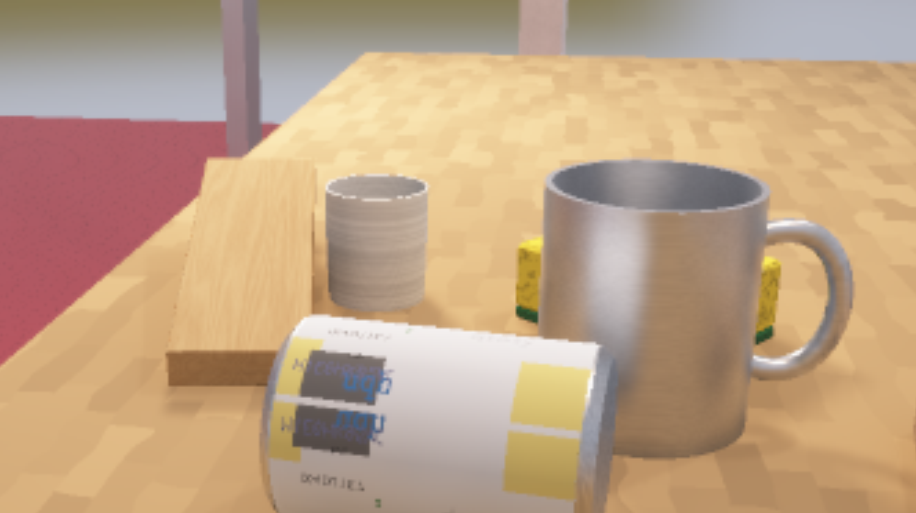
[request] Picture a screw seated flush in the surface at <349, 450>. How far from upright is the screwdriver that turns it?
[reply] 77 deg
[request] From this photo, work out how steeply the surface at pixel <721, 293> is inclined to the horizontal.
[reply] 90 deg
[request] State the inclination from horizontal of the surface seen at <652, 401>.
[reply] 90 deg
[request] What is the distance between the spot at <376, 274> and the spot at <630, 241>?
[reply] 20 cm
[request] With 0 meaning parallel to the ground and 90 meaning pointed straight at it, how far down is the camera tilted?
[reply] 17 deg
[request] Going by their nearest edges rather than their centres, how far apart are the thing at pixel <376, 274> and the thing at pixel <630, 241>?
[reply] 12 cm
